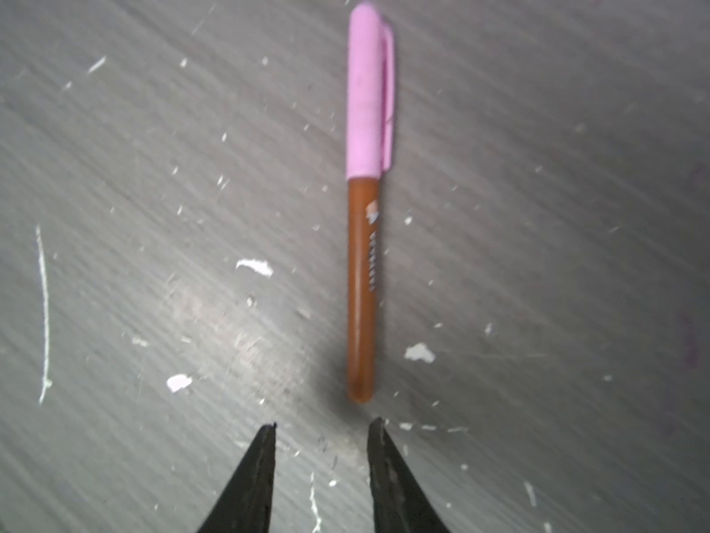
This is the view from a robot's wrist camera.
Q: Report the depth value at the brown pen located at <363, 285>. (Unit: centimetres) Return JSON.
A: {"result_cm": 11.3}
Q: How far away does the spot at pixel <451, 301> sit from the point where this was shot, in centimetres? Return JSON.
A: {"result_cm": 12.2}
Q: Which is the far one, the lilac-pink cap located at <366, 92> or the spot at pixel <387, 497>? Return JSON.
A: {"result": "lilac-pink cap located at <366, 92>"}
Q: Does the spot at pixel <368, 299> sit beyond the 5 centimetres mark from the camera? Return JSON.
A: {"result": true}
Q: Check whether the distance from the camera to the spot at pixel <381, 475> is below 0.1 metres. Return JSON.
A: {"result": true}
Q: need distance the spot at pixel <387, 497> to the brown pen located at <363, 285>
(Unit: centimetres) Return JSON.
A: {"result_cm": 6.1}
